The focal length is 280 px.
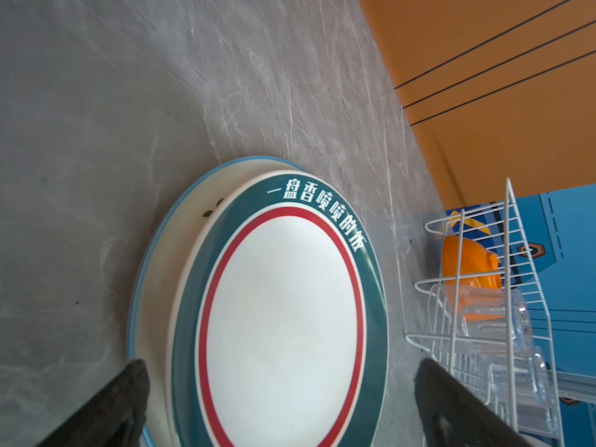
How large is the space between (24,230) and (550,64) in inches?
23.53

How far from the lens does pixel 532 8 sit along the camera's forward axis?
1.238ft

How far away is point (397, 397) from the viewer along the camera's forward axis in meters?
0.334

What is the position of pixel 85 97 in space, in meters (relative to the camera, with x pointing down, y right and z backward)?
(-0.062, -0.112, -0.139)

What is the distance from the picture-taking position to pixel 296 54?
0.922 ft

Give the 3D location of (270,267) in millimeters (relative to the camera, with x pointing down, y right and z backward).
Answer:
(30, -22, -205)

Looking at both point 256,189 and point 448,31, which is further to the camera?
point 448,31

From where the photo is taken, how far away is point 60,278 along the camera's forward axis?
0.123 m

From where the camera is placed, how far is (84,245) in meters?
0.131

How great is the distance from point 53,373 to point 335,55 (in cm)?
37.2

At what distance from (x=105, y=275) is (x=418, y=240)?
0.426 metres

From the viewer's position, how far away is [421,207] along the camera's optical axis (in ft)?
1.578

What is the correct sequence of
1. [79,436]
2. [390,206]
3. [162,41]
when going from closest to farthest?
1. [79,436]
2. [162,41]
3. [390,206]

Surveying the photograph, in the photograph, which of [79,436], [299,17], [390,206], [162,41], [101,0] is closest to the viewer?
[79,436]

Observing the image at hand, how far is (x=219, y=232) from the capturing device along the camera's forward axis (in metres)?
0.147

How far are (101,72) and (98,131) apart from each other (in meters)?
0.033

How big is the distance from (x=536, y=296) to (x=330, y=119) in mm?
687

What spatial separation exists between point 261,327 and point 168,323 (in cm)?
8.7

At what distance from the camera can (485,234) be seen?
62.4 cm

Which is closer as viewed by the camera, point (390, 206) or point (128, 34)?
point (128, 34)

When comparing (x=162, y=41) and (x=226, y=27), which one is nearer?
(x=162, y=41)

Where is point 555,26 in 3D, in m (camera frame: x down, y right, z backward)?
(-0.245, 0.339, -0.380)

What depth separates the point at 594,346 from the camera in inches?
27.42
